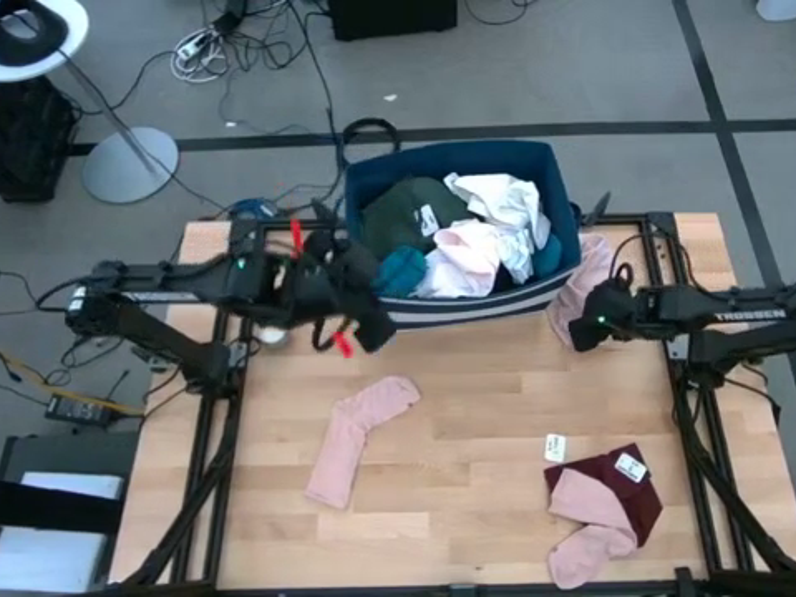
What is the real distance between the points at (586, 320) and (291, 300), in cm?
56.9
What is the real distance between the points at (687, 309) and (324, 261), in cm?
54.7
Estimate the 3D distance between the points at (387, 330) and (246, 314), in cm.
18.7
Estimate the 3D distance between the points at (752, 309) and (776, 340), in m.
0.108
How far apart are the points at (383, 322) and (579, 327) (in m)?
0.413
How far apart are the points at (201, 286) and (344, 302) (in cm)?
16.4
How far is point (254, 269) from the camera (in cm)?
60.3
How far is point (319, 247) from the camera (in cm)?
74.3
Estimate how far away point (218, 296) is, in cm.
59.1
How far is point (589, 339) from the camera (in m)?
0.974
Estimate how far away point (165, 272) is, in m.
0.621
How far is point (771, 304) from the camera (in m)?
0.734
